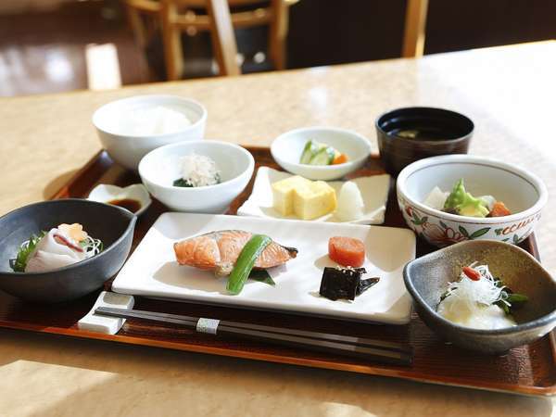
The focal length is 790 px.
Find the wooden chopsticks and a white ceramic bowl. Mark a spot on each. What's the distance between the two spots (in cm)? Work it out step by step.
Wooden chopsticks: pixel (278, 334), depth ≈ 55.7 cm
White ceramic bowl: pixel (478, 184), depth ≈ 68.4 cm
Offset across the image ≈ 20.4 cm
Depth offset = 68.4 - 55.7 = 12.7 cm
Total distance = sqrt(offset across the image^2 + depth offset^2) = sqrt(20.4^2 + 12.7^2) = 24.0 cm
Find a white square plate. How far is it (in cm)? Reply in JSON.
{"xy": [287, 277], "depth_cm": 61.8}
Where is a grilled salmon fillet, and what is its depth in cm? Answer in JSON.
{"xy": [227, 251], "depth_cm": 62.1}
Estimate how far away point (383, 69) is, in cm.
106.1
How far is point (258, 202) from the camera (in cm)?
72.2
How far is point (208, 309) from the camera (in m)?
0.598
